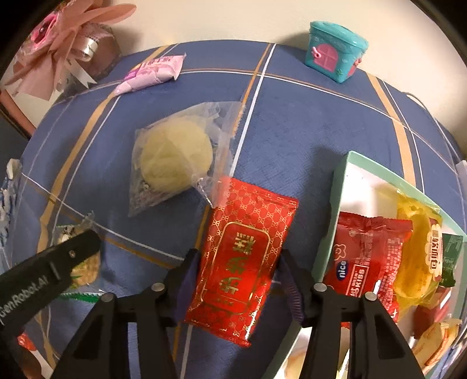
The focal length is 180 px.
Query: Viewing this photo the right way up, on which side of the red packet near <247, 232> does the pink packet near <156, 71> appear: right or left?
Result: Left.
Query: A speaker who always confuses left and right asks for 'the right one' of the pink packet near <156, 71> and the red packet near <247, 232> in this picture. Which do they actually want, the red packet near <247, 232> or the pink packet near <156, 71>?
Result: The pink packet.
